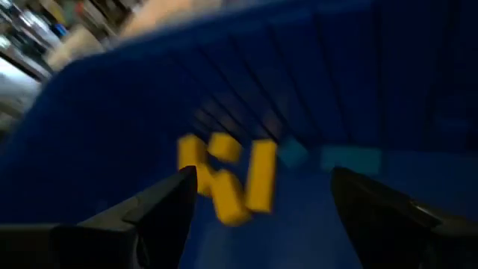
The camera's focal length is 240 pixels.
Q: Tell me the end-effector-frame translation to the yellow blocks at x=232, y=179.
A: left 2.2 cm; down 11.2 cm; forward 18.4 cm
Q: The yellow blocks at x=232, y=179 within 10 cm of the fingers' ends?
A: no
